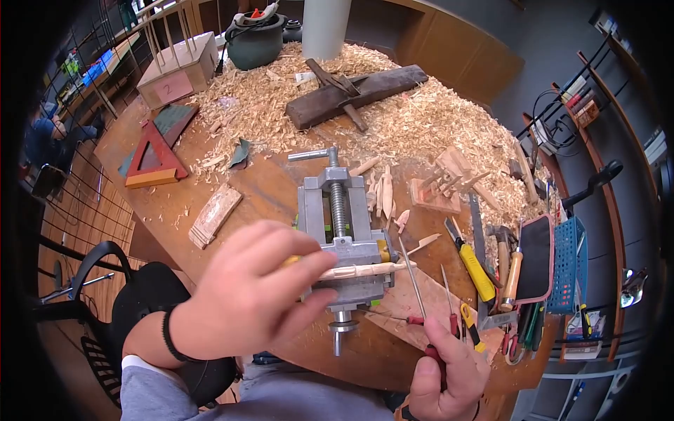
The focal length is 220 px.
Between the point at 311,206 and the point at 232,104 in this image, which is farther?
the point at 232,104

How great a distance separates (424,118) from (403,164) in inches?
5.26

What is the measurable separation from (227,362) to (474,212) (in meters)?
0.718

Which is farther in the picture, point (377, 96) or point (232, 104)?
point (377, 96)

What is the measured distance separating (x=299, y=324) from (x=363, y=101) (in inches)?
18.26

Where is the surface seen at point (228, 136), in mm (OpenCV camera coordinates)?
(-236, -151, 376)

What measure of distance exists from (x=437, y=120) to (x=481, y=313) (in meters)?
0.451

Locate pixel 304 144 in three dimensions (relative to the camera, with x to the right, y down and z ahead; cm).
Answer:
(-7.7, -12.9, 39.9)

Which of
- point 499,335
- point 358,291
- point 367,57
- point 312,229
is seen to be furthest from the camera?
point 367,57

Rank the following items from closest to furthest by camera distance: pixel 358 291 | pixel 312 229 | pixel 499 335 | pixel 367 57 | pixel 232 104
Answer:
1. pixel 358 291
2. pixel 312 229
3. pixel 499 335
4. pixel 232 104
5. pixel 367 57

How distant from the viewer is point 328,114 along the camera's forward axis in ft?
1.334

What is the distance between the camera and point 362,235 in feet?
0.818

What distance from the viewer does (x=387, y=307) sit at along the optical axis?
0.313 meters

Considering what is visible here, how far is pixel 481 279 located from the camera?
13.28 inches

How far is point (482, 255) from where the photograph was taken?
37.0 cm

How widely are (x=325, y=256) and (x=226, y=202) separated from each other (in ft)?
0.839

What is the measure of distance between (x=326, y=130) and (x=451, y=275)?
14.86 inches

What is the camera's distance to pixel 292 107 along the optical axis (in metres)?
0.378

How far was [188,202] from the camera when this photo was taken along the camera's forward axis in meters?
0.324

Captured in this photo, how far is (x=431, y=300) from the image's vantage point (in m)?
0.321

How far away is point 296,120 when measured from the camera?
379 millimetres

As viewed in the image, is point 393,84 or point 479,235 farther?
point 393,84

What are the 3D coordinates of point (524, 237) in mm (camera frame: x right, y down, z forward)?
(421, 62, 374)
